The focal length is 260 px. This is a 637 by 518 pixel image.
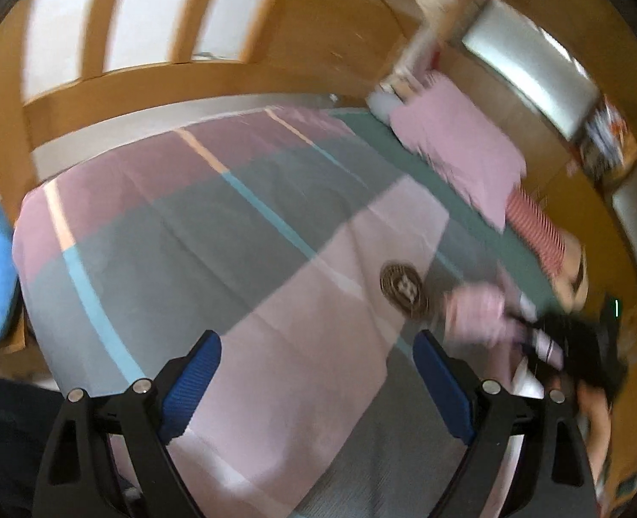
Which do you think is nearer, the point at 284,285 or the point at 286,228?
the point at 284,285

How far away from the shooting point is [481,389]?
0.215ft

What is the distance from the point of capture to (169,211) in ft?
0.767

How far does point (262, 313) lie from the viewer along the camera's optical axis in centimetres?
21.7

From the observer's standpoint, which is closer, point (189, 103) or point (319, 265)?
point (319, 265)

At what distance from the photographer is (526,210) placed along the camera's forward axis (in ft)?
2.479

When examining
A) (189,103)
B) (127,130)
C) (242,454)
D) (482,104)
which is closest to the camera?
(242,454)

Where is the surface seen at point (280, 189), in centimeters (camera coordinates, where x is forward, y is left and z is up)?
(32.5, 4.9, 8.9)

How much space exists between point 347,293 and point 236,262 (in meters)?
0.116

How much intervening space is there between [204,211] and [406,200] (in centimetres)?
35.8

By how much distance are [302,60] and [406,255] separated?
1.527 feet

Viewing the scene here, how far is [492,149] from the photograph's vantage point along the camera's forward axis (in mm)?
692

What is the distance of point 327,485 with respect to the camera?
0.475 feet

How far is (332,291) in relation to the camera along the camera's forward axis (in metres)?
0.262

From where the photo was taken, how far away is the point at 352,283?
0.279 meters

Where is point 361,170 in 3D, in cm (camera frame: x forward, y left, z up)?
(45.3, -7.7, 15.9)

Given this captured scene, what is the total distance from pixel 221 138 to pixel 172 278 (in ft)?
0.808

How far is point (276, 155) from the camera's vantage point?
36.9cm

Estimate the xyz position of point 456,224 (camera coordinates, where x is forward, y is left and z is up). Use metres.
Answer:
(0.517, -0.305, 0.077)

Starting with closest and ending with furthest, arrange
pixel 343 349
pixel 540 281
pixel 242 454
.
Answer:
pixel 242 454 < pixel 343 349 < pixel 540 281

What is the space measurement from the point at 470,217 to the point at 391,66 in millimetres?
635

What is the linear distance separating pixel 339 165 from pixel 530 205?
864mm

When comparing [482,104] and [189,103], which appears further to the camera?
[482,104]
